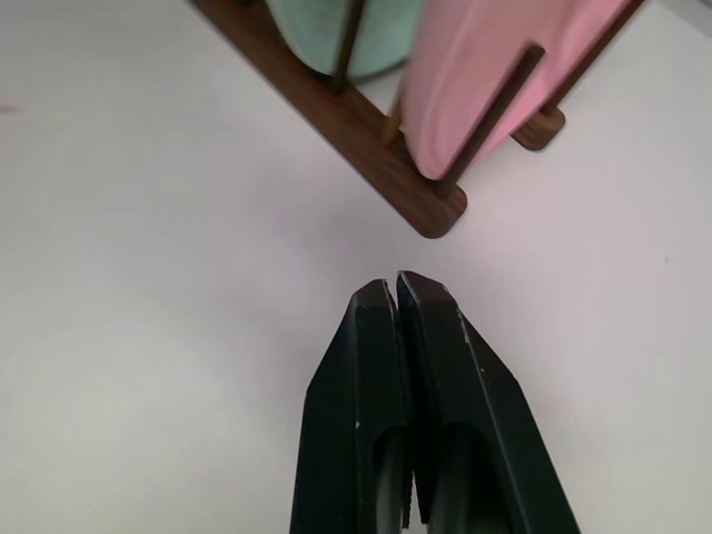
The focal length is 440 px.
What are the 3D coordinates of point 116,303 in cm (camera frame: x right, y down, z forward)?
(-9.1, 1.4, 17.0)

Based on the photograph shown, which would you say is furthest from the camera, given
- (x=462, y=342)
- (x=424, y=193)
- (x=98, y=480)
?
(x=424, y=193)

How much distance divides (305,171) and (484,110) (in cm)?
9.0

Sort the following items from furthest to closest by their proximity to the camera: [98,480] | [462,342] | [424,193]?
[424,193]
[98,480]
[462,342]

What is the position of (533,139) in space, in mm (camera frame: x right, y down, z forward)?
(107, -73, 254)

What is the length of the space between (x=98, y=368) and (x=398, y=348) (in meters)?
0.13

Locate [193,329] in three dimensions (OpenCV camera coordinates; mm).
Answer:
(-61, 25, 171)

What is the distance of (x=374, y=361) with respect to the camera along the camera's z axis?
0.07 meters

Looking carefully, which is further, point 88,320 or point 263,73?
point 263,73

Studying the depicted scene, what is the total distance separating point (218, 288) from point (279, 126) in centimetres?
9.8

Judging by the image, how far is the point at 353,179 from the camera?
225 mm

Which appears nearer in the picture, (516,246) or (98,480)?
(98,480)

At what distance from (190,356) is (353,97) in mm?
150

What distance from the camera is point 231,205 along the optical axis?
0.20 meters

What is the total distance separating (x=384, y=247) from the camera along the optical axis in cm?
21.0

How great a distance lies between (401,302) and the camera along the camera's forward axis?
0.09 metres

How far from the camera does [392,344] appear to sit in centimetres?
7.1

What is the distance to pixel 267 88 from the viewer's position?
24.1 centimetres

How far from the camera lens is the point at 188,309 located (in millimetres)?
175

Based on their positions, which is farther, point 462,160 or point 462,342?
point 462,160

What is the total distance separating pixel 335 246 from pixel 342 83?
86mm

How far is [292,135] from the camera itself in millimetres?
230

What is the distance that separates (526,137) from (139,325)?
225 millimetres
